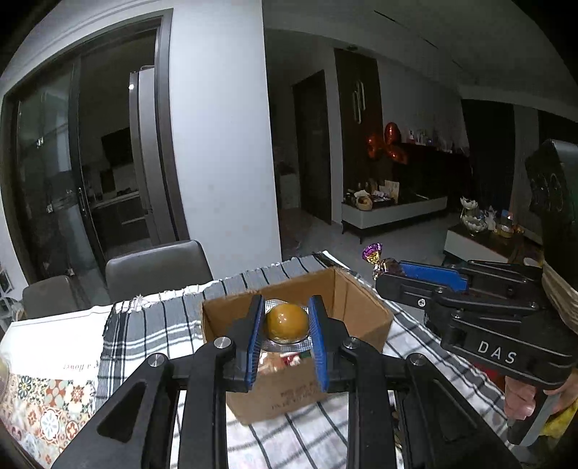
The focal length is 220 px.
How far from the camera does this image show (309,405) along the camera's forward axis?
28.2cm

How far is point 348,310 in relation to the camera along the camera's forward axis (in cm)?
36.1

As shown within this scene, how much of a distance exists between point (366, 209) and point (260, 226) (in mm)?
1293

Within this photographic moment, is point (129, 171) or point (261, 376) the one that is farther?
point (129, 171)

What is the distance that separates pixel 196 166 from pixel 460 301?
132.5cm

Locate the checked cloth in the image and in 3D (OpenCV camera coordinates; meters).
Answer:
[145, 332], at (-0.343, 0.212, 0.430)

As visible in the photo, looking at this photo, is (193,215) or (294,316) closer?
(294,316)

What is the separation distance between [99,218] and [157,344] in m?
3.282

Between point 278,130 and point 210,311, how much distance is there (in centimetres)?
356.3

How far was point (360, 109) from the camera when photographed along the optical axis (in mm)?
2080

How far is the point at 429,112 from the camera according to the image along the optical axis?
8.161 feet

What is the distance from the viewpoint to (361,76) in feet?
6.456

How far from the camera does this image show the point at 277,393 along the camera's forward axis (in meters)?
0.222

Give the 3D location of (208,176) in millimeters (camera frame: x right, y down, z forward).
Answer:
(-457, -407, 1208)

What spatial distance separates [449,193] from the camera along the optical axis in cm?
292.1

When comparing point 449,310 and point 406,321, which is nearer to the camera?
point 449,310

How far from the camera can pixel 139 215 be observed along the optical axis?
2701 millimetres

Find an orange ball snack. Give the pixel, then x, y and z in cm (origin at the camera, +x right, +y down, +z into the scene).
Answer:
(287, 323), at (0.1, 4.0, 11.1)

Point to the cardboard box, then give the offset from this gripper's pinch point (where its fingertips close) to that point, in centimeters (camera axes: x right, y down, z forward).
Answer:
(364, 318), offset (12.2, 7.9, 18.7)

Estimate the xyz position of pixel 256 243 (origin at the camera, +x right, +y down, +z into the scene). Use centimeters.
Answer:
(-20.4, -1.4, 150.4)
